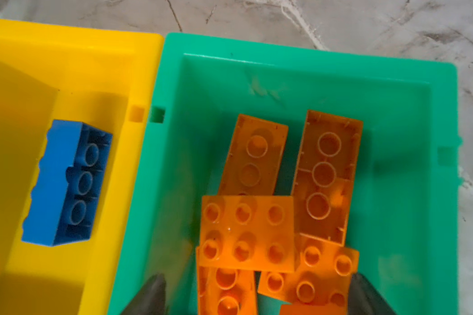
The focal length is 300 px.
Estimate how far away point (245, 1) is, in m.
0.22
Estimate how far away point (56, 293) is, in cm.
18.6
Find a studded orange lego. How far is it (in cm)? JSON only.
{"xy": [252, 163], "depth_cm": 17.8}
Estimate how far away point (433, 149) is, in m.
0.11
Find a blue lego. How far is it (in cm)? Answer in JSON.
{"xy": [66, 192], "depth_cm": 17.5}
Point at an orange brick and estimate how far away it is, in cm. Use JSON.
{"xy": [316, 285], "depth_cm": 15.5}
